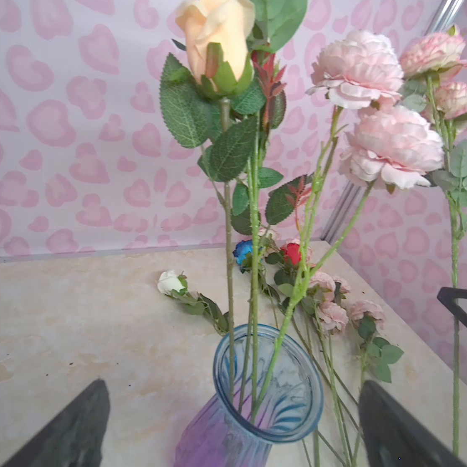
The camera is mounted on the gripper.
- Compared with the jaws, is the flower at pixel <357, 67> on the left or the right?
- Right, as far as I can tell.
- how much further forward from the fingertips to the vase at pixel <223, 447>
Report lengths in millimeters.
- Around 97 mm to go.
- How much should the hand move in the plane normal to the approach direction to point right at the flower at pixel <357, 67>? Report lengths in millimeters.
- It's 100 mm right and 99 mm up.
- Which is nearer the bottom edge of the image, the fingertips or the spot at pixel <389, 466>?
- The spot at pixel <389, 466> is nearer the bottom of the image than the fingertips.
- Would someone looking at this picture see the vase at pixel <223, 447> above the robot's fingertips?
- No.
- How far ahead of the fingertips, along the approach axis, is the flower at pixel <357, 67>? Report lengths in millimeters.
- Close to 183 mm.
